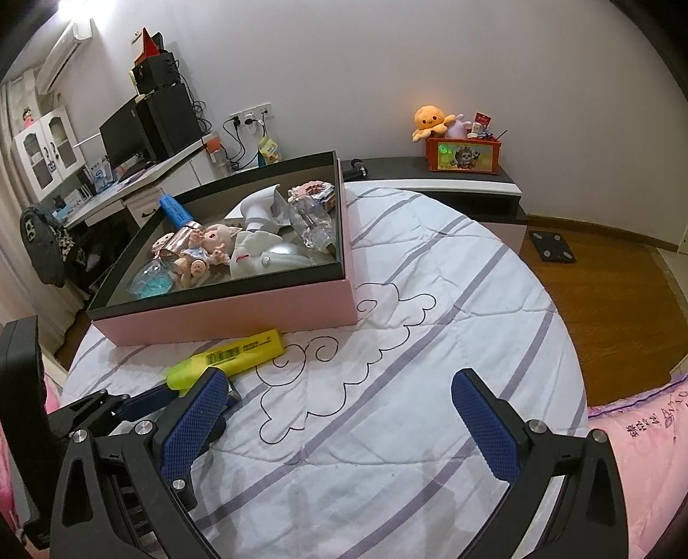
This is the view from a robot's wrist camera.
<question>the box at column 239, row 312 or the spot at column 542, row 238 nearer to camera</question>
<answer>box at column 239, row 312</answer>
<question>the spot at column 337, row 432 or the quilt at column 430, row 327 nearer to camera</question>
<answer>spot at column 337, row 432</answer>
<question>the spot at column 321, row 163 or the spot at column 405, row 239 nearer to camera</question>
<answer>spot at column 405, row 239</answer>
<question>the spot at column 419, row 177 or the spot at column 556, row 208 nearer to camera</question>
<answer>spot at column 419, row 177</answer>
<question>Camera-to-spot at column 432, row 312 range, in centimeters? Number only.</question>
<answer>19.0</answer>
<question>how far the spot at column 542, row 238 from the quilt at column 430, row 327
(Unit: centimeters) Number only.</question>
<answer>152.8</answer>
